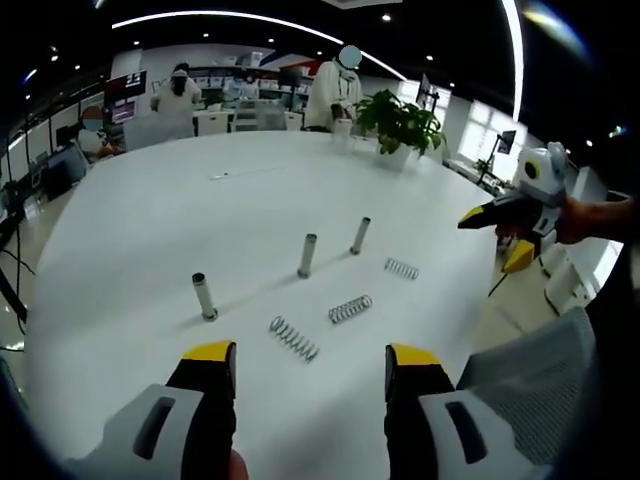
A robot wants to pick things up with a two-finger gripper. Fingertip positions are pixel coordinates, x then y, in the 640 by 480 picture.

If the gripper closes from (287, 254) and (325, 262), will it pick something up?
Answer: Yes

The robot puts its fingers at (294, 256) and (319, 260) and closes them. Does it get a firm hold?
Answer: Yes

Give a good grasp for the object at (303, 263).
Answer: [[291, 260], [320, 254]]

